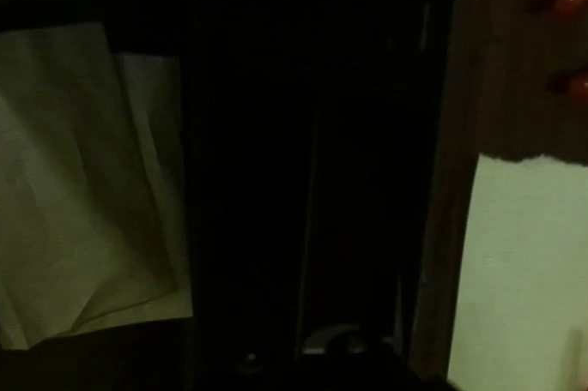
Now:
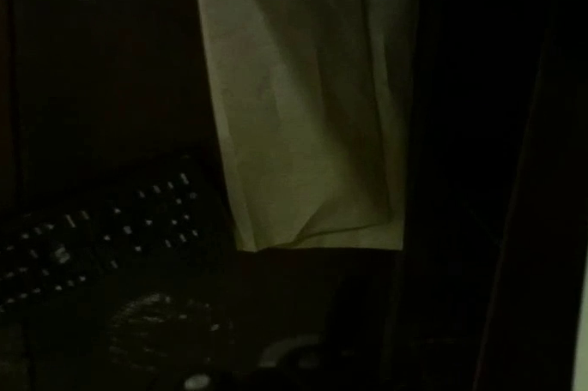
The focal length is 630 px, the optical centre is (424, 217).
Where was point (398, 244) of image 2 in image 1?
[188, 312]
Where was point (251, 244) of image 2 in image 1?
[20, 342]
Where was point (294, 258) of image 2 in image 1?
[72, 345]
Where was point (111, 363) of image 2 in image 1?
out of view
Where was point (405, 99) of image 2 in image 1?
[177, 170]
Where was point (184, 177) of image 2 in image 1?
out of view
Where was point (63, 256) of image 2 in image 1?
out of view
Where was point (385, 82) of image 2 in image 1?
[154, 156]
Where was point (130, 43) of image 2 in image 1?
out of view
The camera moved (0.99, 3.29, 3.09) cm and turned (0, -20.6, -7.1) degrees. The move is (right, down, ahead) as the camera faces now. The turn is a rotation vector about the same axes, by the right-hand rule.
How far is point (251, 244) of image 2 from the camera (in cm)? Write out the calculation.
In image 1: (20, 342)
Lens distortion: small
Without the rotation = (20, 342) rotated by (0, 20.6, 7.1) degrees = (279, 293)
Disparity in y = 293 − 244 = 49 px
Pixels from centre = 293 − 217 = 76 px
Depth = (focal length × move down − pixels from centre × move ahead) / disparity = (630 × 3.29 − 76 × 3.09) / 49 = (2072.7 − 234.84) / 49 = 1837.86 / 49 = 37.5 cm
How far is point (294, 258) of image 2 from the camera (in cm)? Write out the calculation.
In image 1: (72, 345)
Lens distortion: small
Without the rotation = (72, 345) rotated by (0, 20.6, 7.1) degrees = (317, 303)
Disparity in y = 303 − 258 = 45 px
Pixels from centre = 303 − 217 = 86 px
Depth = (focal length × move down − pixels from centre × move ahead) / disparity = (630 × 3.29 − 86 × 3.09) / 45 = (2072.7 − 265.74) / 45 = 1806.96 / 45 = 40.2 cm
